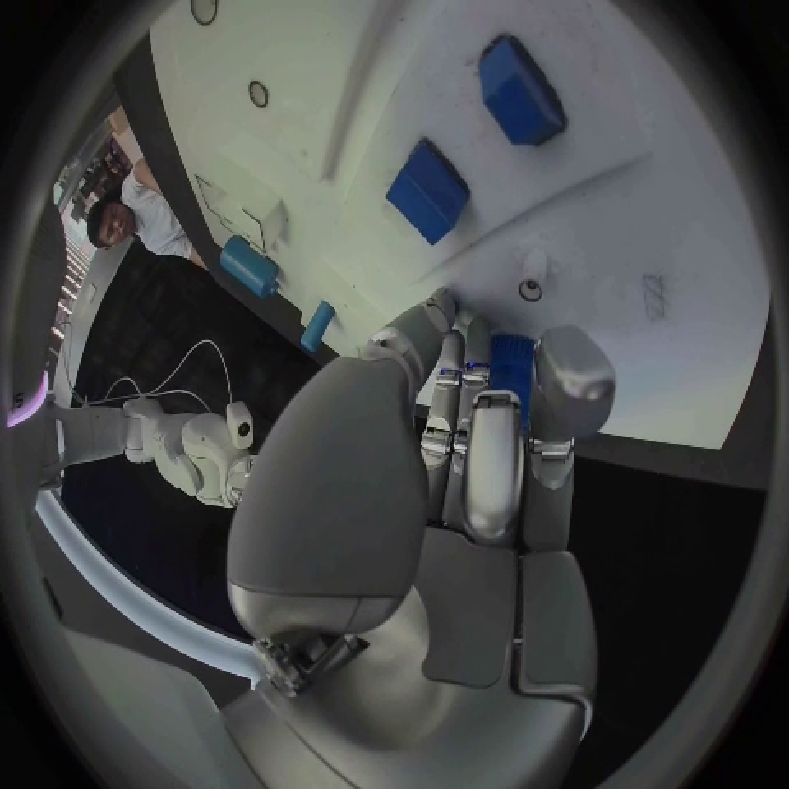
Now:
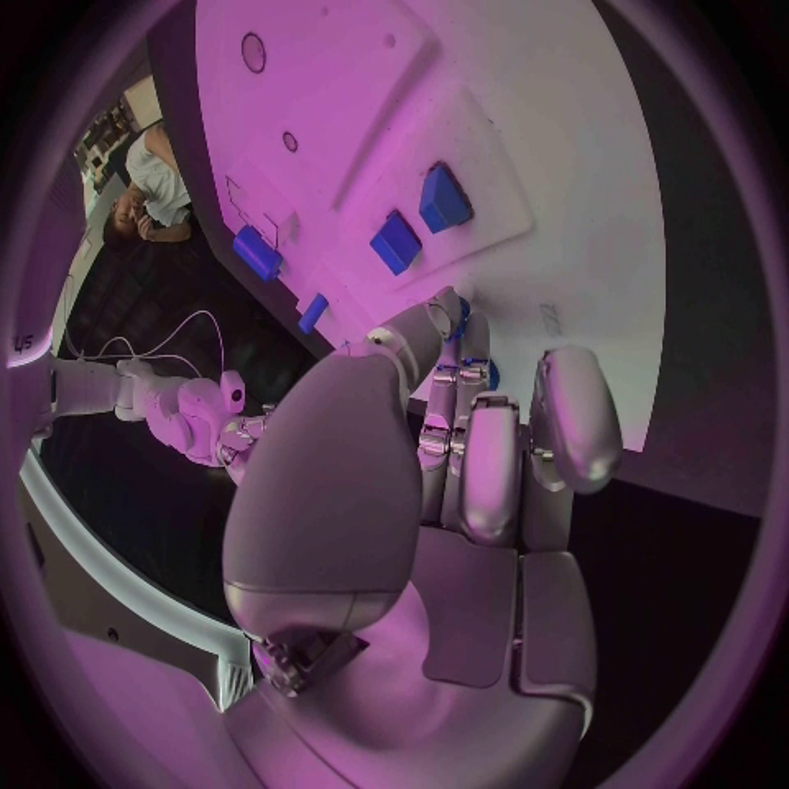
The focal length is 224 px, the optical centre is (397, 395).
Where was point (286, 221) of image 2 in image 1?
[272, 214]
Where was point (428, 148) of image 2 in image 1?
[477, 21]
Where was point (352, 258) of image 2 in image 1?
[360, 244]
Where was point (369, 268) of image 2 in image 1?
[383, 253]
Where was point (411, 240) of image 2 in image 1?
[453, 185]
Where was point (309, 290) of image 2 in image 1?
[311, 299]
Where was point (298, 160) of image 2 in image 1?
[272, 117]
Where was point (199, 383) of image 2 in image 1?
[204, 420]
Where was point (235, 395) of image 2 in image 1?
[242, 429]
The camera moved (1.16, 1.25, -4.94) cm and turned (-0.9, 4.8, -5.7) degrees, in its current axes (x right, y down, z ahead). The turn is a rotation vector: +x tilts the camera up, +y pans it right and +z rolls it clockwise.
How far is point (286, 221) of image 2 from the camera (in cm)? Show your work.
Match in image 1: (272, 214)
Lens distortion: too large to triangulate
Depth: about 15.5 cm
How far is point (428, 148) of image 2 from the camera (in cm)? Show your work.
Match in image 1: (477, 21)
Lens distortion: too large to triangulate
Depth: about 6.9 cm
